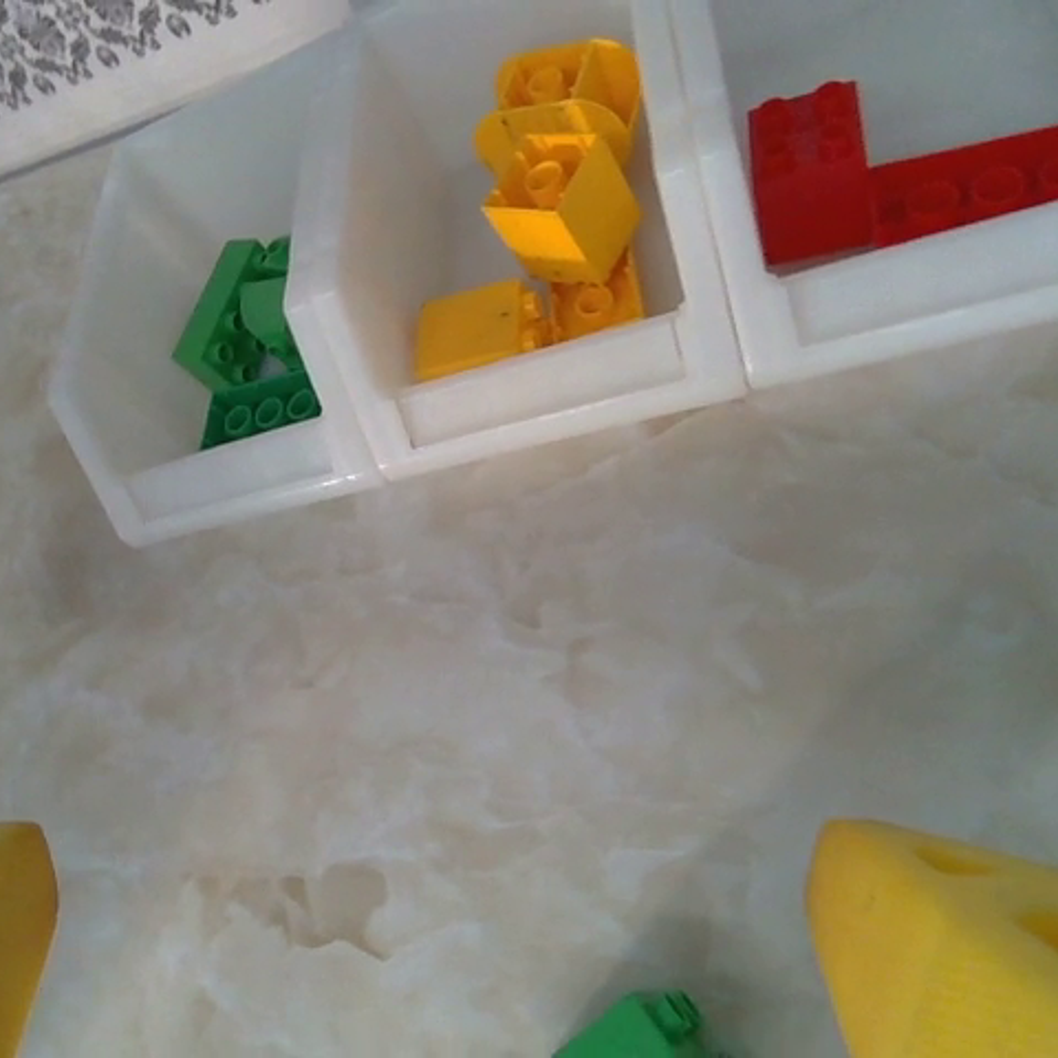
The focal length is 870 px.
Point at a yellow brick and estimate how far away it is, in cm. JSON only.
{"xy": [563, 208], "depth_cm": 27.0}
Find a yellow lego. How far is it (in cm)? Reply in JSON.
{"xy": [483, 325], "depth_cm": 29.6}
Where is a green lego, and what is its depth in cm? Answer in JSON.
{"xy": [274, 402], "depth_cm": 34.7}
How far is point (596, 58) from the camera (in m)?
0.31
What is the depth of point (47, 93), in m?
0.56
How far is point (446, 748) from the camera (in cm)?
27.8
